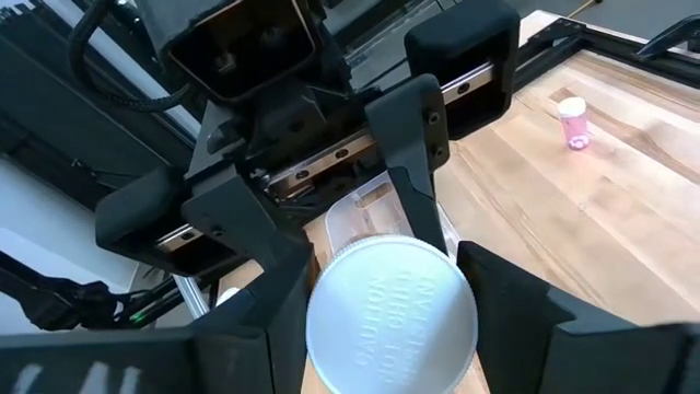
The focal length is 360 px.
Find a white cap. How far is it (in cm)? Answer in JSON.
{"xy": [391, 312], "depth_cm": 8.9}
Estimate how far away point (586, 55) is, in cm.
52.6
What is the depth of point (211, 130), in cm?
15.1
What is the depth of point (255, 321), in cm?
6.2
